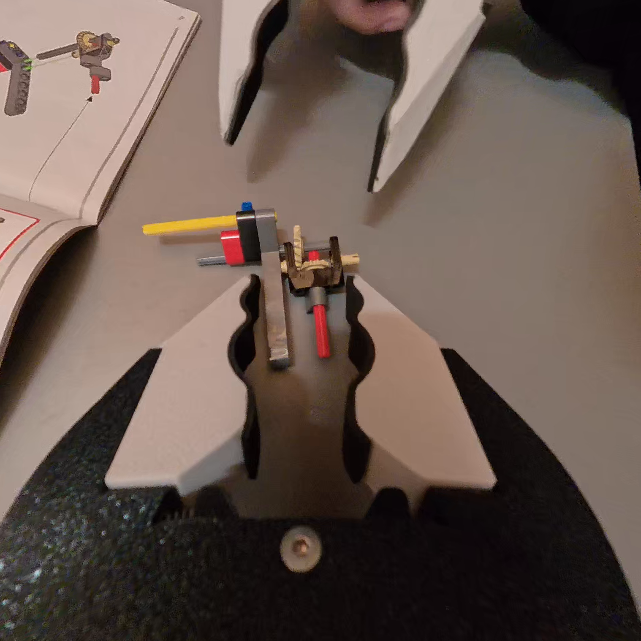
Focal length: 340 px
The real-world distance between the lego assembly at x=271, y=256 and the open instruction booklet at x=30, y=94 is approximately 5.5 inches.
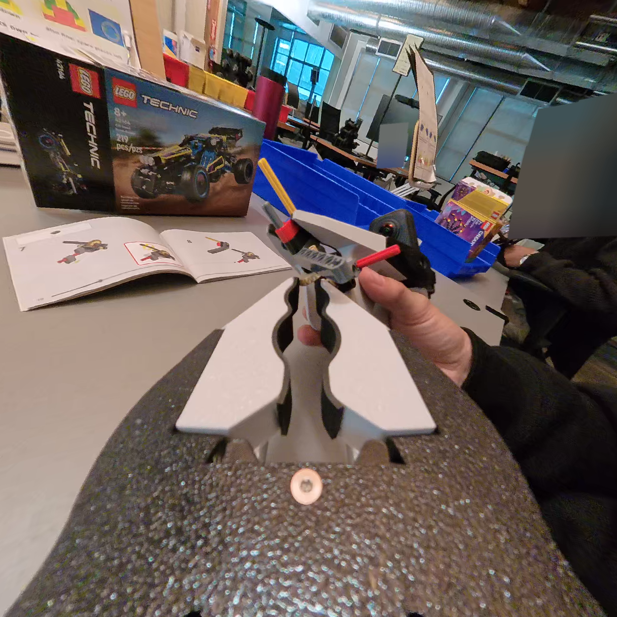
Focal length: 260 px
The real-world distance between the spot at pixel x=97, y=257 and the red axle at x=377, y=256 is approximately 9.6 inches.
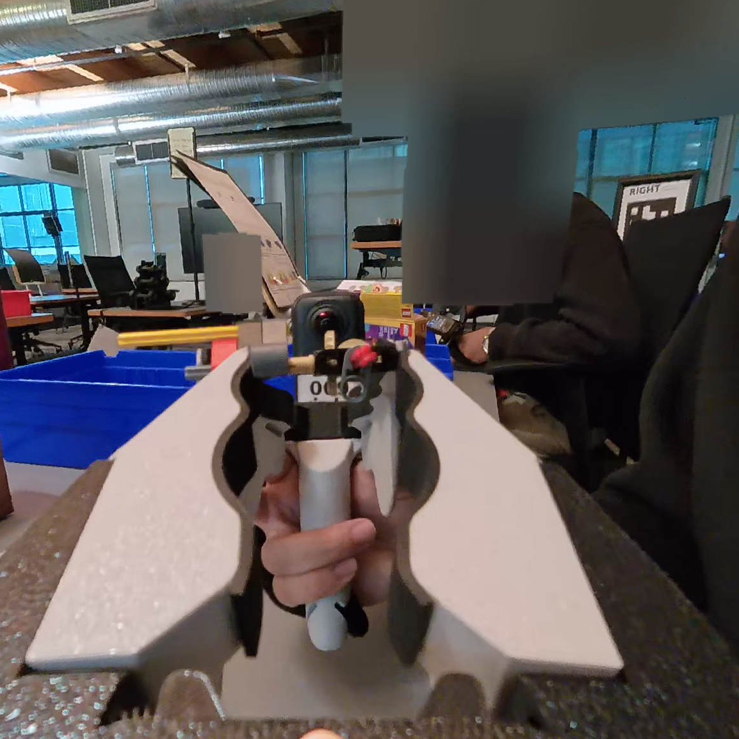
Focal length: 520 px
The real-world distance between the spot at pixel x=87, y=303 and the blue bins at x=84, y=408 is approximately 162.0 inches.
